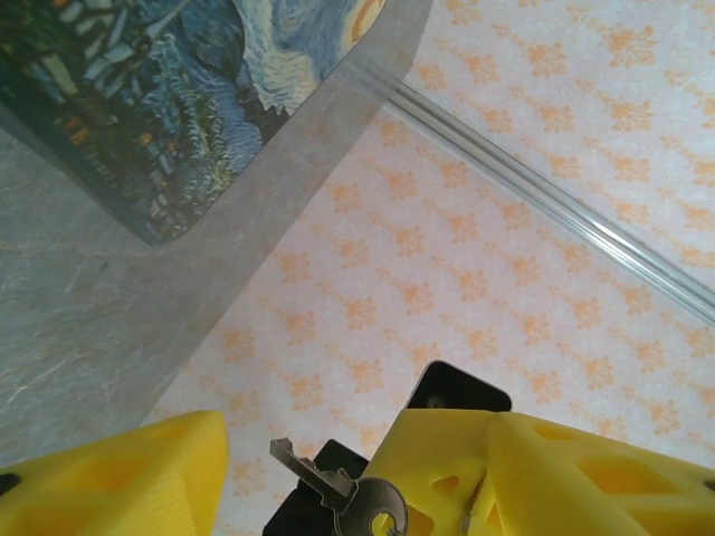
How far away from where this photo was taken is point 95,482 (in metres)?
0.07

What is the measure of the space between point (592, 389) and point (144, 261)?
0.68 meters

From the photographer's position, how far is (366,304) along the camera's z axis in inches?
26.83

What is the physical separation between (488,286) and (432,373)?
53.4cm

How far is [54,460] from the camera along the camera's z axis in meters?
0.07

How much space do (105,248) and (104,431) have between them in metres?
0.30

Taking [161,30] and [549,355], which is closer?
[161,30]

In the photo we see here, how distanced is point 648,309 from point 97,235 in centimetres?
79.7

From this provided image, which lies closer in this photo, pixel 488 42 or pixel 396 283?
pixel 488 42

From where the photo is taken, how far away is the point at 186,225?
0.14 metres

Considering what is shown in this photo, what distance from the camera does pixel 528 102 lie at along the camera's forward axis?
1.991 ft

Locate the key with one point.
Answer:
(341, 495)

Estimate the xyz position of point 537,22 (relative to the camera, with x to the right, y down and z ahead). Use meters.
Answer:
(0.214, -0.284, 0.502)

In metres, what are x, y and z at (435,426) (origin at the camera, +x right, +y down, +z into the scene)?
(0.021, 0.040, 0.113)

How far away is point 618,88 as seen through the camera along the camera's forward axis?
1.678 ft

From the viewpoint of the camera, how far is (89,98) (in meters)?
0.07

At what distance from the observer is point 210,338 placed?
64.5cm

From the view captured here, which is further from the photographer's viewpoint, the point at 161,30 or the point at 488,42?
the point at 488,42
